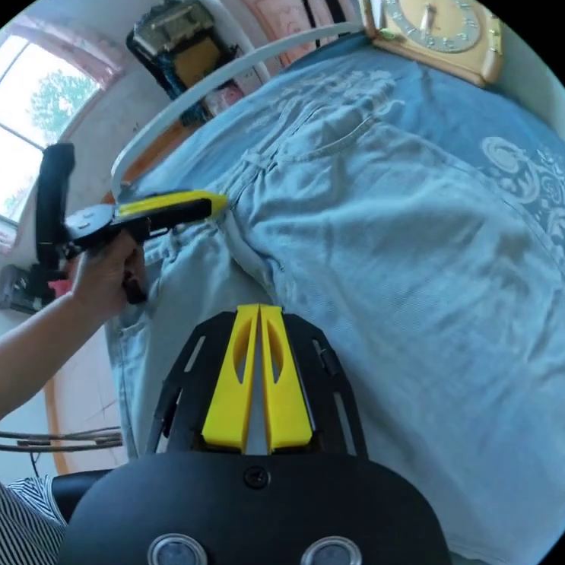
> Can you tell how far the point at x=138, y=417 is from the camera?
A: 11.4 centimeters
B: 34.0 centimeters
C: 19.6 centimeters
C
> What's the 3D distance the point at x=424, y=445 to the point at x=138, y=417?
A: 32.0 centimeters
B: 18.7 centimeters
A
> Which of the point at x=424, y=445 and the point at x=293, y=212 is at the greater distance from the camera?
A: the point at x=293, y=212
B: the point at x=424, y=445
A
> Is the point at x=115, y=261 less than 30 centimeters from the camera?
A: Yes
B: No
A
